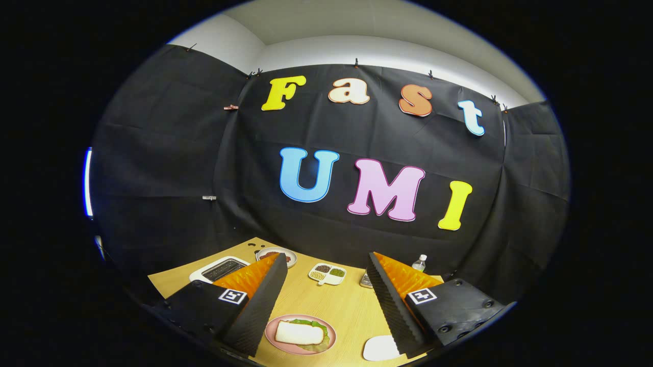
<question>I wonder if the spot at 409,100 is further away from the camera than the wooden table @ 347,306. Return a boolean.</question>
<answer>True</answer>
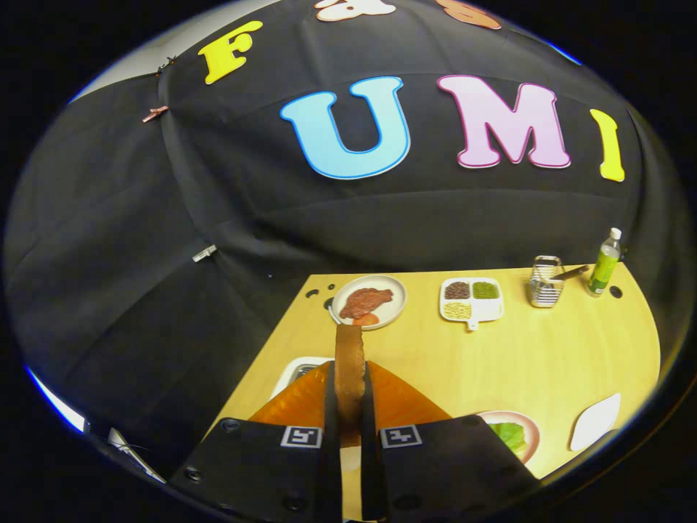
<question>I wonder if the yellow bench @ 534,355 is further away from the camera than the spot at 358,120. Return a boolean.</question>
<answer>False</answer>
